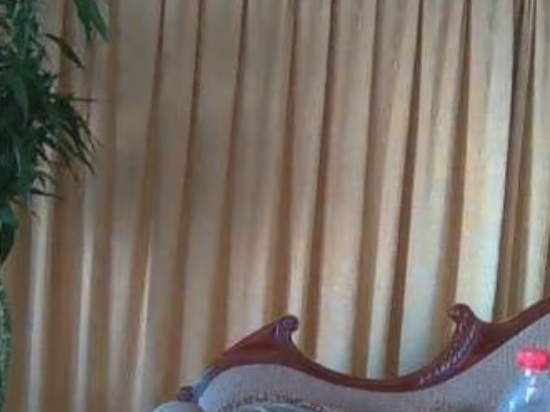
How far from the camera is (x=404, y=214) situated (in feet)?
8.85

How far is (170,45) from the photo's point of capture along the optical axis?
275.9cm

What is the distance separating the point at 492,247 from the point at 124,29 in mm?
1719

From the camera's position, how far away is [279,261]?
268.4 centimetres

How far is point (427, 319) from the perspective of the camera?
8.628 feet

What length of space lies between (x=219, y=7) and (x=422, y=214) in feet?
3.83

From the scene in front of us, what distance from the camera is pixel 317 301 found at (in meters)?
2.67

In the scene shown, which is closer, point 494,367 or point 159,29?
point 494,367

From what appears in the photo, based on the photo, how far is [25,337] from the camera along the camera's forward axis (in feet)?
8.73

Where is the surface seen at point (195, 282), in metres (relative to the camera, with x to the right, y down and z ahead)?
(-0.325, 0.319, 2.693)

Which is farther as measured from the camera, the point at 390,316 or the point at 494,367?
the point at 390,316

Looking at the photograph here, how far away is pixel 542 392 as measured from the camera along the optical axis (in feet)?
2.10

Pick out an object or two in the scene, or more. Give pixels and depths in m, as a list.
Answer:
- bottle [525, 409]: 0.638 m

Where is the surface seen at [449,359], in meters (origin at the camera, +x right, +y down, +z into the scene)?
(0.570, 0.502, 2.103)

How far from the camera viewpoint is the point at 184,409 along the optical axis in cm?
196.0

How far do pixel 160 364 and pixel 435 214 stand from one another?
1281 millimetres

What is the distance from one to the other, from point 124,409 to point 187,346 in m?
0.38

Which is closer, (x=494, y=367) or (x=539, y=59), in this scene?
(x=494, y=367)
